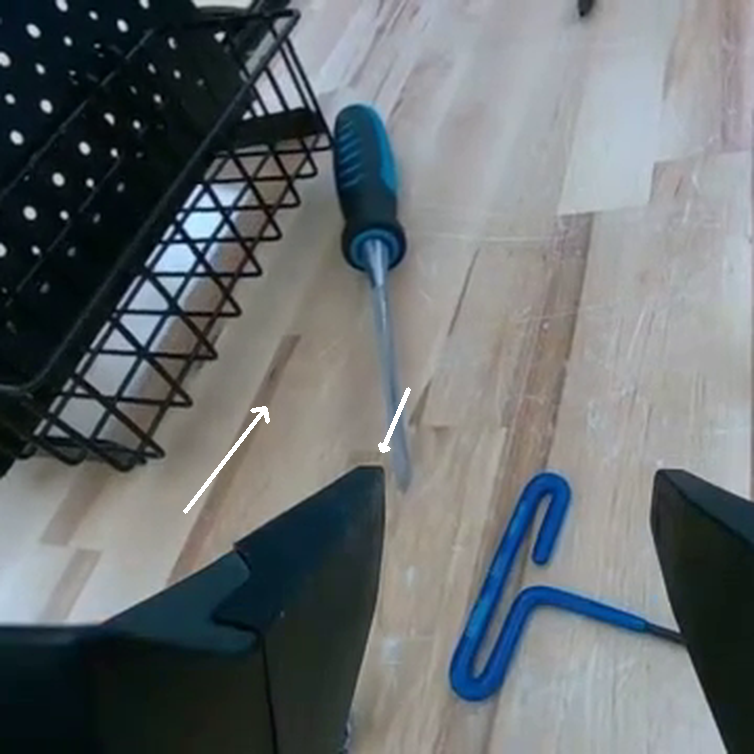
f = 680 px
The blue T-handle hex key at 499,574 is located 127 millimetres from the end effector's fingertips.
